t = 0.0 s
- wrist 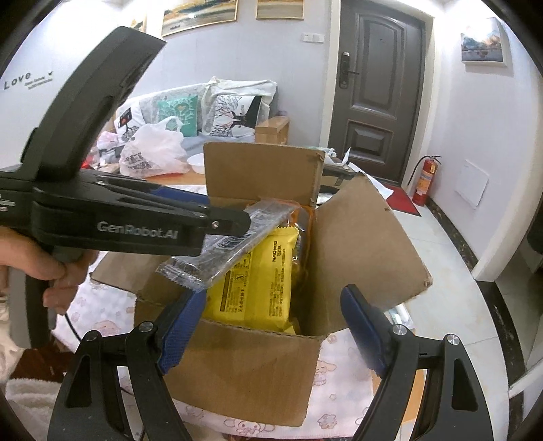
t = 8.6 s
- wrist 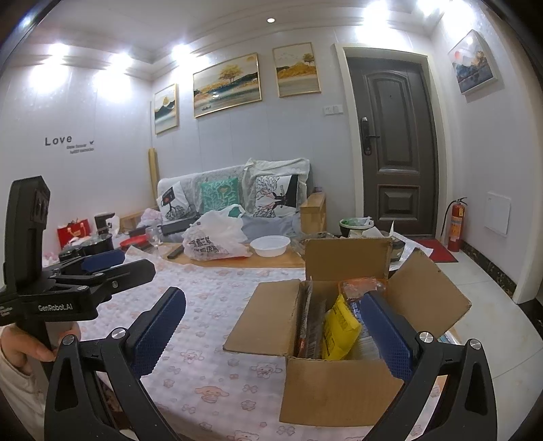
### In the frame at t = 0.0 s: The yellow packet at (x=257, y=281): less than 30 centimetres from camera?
yes

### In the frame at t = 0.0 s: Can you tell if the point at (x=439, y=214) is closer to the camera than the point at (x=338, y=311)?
no

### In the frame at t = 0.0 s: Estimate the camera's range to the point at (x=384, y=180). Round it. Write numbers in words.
one hundred ninety-eight centimetres

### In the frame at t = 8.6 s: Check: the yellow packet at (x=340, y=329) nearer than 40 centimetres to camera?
yes

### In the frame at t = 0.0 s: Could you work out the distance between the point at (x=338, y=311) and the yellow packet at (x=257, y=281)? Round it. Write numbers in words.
six centimetres

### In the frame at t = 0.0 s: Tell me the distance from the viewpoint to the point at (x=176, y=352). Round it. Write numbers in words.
seven centimetres

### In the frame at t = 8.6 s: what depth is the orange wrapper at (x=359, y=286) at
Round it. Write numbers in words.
twenty-seven centimetres

